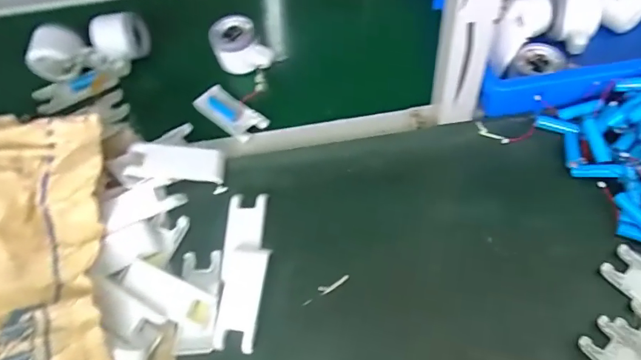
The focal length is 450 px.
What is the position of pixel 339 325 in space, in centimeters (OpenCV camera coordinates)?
(1.9, 14.7, 44.5)

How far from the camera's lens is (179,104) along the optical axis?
0.602 m

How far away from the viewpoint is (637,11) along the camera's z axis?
22.17 inches

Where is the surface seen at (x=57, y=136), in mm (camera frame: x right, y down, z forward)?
(-250, -40, 463)

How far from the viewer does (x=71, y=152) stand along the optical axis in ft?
1.550

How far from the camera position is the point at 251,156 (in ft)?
1.832

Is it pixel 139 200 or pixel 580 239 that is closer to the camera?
pixel 580 239

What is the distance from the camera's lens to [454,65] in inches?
17.87

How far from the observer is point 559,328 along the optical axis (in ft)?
1.361

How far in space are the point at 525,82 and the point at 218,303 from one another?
0.409 meters

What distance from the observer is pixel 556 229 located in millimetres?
463

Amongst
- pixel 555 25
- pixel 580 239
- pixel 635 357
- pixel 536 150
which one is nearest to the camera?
pixel 635 357

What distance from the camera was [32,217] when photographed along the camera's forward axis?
19.21 inches

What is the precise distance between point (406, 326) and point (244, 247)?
0.191 m

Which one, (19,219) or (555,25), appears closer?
(19,219)

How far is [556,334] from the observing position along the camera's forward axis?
1.354 feet

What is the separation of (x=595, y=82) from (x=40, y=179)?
23.61 inches

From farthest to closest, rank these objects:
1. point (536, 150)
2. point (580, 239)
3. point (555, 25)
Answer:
point (555, 25) → point (536, 150) → point (580, 239)

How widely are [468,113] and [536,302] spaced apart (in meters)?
0.225

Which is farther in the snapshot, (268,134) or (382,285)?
(268,134)

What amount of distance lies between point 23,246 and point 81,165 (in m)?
0.102

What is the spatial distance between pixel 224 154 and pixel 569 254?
41.0cm

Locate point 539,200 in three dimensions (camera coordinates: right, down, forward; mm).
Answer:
(247, 23, 481)
